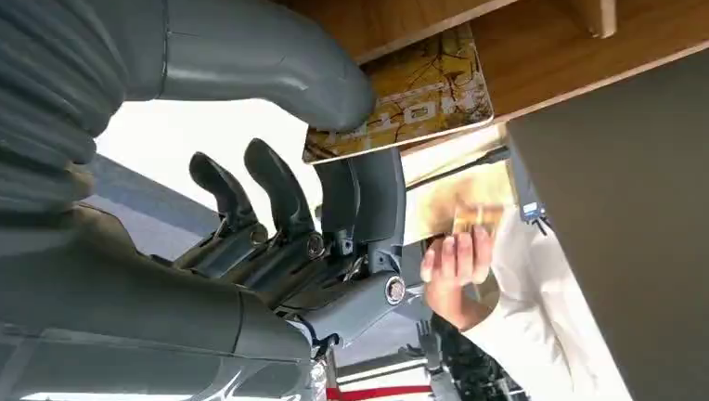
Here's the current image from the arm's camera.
Who's farther from the camera here, the spot at pixel [490, 154] or the spot at pixel [424, 206]? Reply in plain English.
Between the spot at pixel [490, 154] and the spot at pixel [424, 206], the more distant from the lens is the spot at pixel [424, 206].

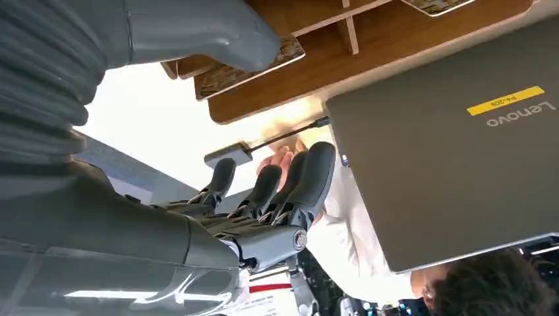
Who's farther from the camera here, the spot at pixel [183, 75] or the spot at pixel [394, 290]? Reply in plain English.
Between the spot at pixel [183, 75] and the spot at pixel [394, 290], the more distant from the lens is the spot at pixel [394, 290].

